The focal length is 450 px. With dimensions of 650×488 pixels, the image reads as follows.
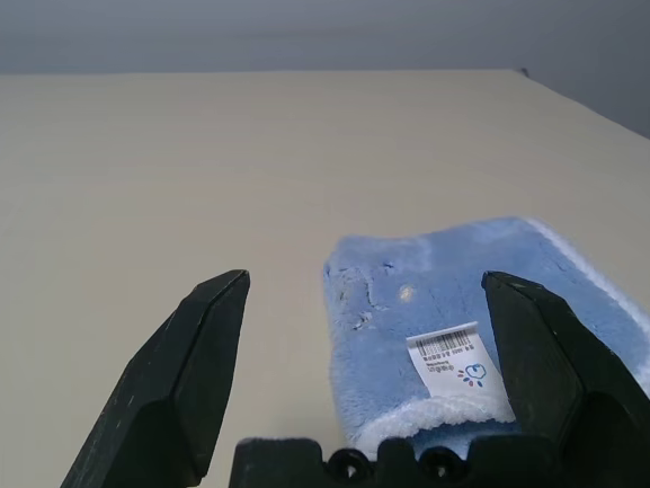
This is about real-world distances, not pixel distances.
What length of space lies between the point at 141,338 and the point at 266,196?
0.187 metres

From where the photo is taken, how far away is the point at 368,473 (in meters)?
0.060

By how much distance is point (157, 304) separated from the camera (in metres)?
0.247

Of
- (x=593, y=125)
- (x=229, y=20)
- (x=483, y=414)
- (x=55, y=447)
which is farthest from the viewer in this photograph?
(x=229, y=20)

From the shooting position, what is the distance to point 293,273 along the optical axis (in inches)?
10.81

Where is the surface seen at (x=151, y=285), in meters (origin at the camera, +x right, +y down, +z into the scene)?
(-0.105, 0.025, 0.265)

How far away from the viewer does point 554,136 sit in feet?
1.719

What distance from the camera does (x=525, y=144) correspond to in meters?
0.498

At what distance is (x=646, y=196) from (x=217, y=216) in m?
0.353

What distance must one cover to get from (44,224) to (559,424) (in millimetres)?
373

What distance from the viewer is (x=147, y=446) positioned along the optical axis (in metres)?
0.071

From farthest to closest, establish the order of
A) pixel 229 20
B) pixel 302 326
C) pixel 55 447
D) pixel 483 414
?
pixel 229 20 → pixel 302 326 → pixel 55 447 → pixel 483 414

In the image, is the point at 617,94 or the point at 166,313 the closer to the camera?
the point at 166,313

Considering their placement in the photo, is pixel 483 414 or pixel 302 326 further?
pixel 302 326

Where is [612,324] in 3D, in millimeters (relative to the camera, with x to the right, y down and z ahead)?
(93, 26, 143)

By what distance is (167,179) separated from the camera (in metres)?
0.421

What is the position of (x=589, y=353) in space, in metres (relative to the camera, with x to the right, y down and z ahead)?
(0.050, 0.021, 0.083)

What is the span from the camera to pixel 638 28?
2.712ft

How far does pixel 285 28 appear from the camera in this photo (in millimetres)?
793

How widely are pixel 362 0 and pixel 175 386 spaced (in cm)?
83.5

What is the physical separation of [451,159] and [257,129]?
0.826ft

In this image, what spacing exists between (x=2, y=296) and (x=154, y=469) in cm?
24.4

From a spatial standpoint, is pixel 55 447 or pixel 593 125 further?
pixel 593 125
